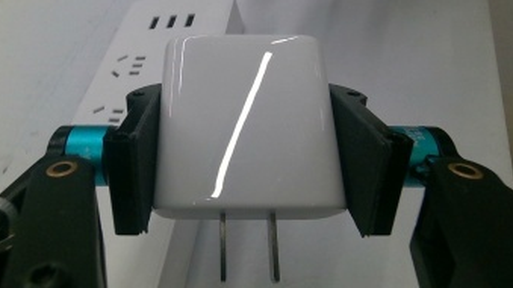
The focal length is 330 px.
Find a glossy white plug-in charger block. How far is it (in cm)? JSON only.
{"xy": [247, 153], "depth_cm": 7.4}
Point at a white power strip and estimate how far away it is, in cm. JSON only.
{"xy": [147, 258], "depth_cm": 14.2}
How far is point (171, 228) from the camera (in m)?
0.148
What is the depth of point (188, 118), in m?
0.077
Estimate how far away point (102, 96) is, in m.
0.208
